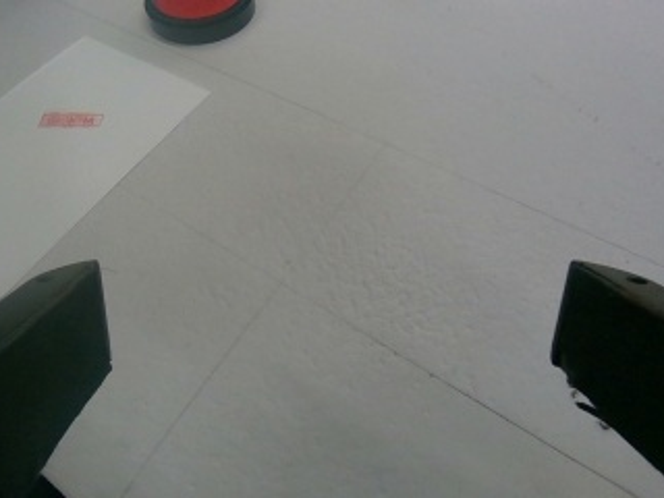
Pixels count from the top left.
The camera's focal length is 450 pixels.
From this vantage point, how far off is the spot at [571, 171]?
Around 22.4cm.
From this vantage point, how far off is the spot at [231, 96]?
Around 24.5cm.
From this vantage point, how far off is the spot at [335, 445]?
Around 16.0cm.
